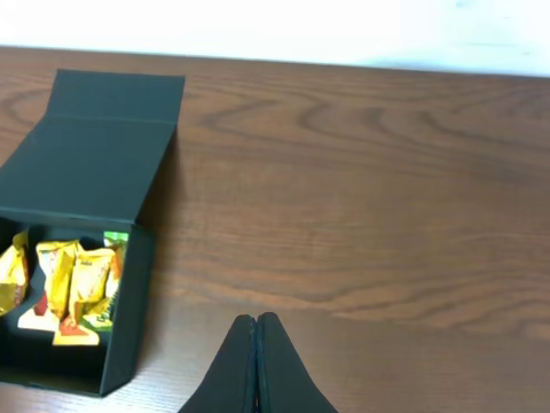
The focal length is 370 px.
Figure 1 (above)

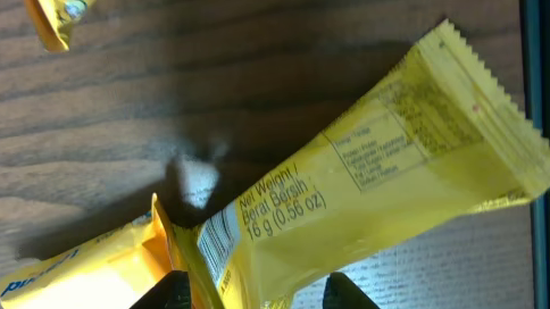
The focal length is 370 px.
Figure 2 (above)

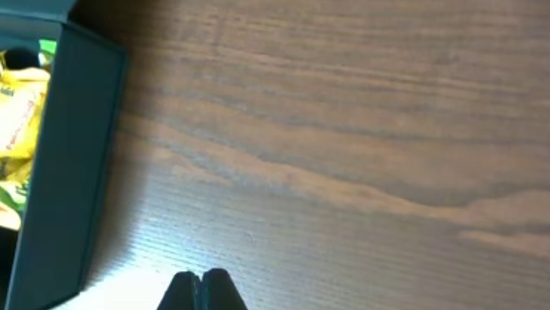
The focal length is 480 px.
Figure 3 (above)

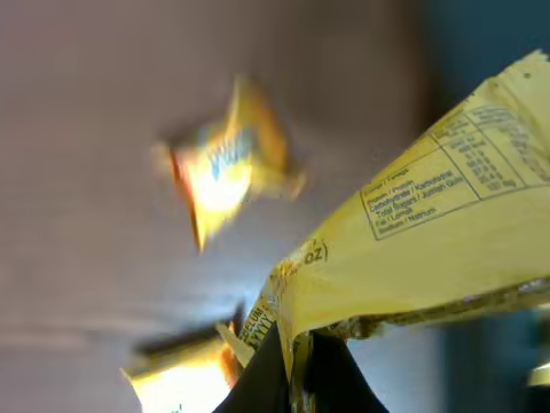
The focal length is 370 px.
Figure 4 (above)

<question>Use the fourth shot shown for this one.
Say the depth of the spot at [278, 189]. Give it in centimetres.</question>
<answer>The estimated depth of the spot at [278, 189] from the camera is 22.8 centimetres.</answer>
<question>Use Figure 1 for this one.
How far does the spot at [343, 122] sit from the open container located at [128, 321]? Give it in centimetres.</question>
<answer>The 3D distance between the open container located at [128, 321] and the spot at [343, 122] comes to 38.0 centimetres.</answer>
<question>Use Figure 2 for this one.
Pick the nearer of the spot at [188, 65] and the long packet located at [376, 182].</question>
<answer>In the comparison between the spot at [188, 65] and the long packet located at [376, 182], the closer to the camera is the long packet located at [376, 182].</answer>
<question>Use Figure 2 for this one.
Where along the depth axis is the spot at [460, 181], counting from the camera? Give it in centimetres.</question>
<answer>The distance from the camera to the spot at [460, 181] is 9.7 centimetres.</answer>
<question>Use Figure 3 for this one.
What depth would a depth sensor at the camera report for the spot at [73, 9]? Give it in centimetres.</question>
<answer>In camera coordinates, the spot at [73, 9] has a depth of 25.8 centimetres.</answer>
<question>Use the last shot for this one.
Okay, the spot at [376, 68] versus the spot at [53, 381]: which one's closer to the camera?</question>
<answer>In the depth comparison of the spot at [376, 68] and the spot at [53, 381], the closer one is the spot at [376, 68].</answer>
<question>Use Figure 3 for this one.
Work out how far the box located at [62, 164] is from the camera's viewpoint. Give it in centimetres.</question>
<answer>The distance between the lens and the box located at [62, 164] is 28.0 centimetres.</answer>
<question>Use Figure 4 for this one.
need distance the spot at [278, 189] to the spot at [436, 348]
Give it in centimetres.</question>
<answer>In the real scene, the spot at [278, 189] and the spot at [436, 348] are separated by 14.2 centimetres, point to point.</answer>
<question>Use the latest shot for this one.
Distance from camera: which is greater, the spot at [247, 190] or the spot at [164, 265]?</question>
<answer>Of the spot at [247, 190] and the spot at [164, 265], the more distant from the viewpoint is the spot at [164, 265].</answer>
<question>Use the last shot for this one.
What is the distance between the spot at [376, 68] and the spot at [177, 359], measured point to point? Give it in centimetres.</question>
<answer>The spot at [376, 68] and the spot at [177, 359] are 20.8 centimetres apart.</answer>
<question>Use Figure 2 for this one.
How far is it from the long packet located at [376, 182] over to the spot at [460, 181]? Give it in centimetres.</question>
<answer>The distance from the long packet located at [376, 182] to the spot at [460, 181] is 2.1 centimetres.</answer>
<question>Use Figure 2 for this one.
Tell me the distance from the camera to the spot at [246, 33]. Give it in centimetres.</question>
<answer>From where the picture was taken, the spot at [246, 33] is about 11.7 centimetres away.</answer>
